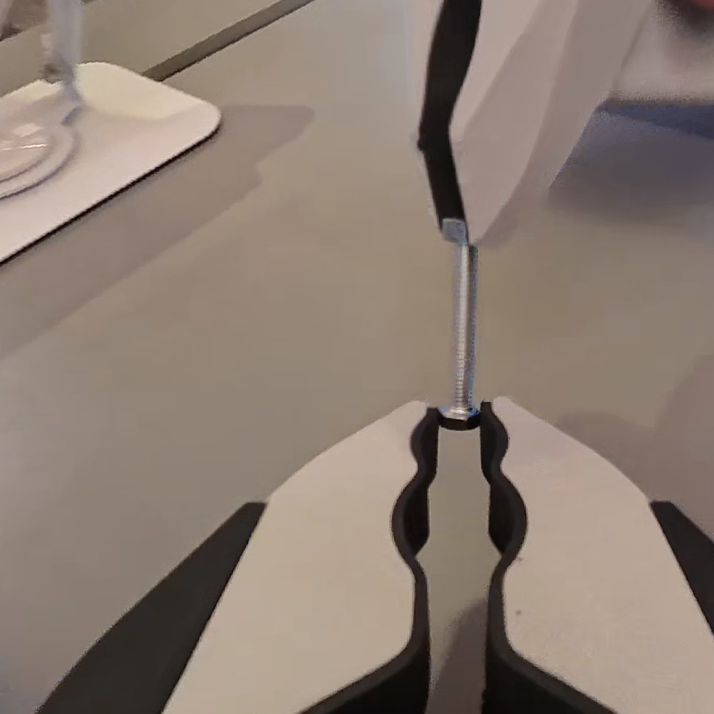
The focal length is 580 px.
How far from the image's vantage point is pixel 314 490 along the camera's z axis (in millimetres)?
97

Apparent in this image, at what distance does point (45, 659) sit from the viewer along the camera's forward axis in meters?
0.20

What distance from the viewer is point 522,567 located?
75mm

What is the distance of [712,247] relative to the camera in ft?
0.84

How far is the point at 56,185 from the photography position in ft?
1.29

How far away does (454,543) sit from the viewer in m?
0.19

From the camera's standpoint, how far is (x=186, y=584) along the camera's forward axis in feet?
0.27

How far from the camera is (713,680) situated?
0.181 feet
